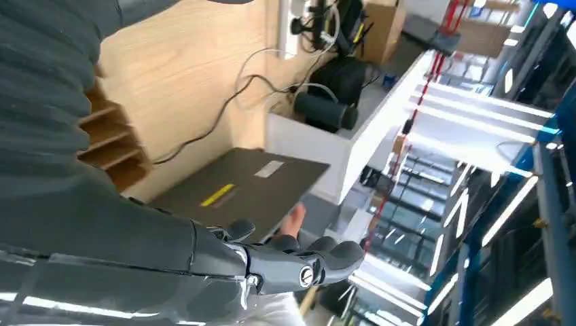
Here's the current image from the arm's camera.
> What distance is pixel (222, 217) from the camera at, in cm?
It's 48.0 centimetres away.
